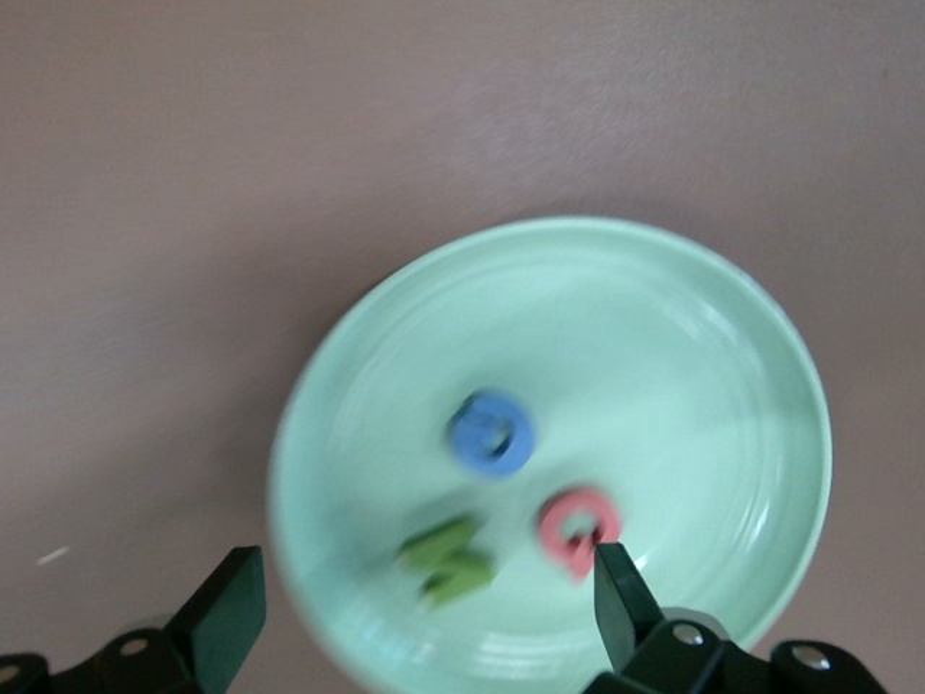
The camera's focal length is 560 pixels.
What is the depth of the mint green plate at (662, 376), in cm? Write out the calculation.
Real size: about 19.3 cm
Edge pixels: (275, 456), (830, 456)
Size in the image = 830 - 275 = 555 px
Depth = focal length * real size / size in the image = 560 * 19.3 / 555 = 19.5 cm
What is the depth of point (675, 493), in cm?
22.4
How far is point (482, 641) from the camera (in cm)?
23.2
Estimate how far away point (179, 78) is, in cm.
18.3
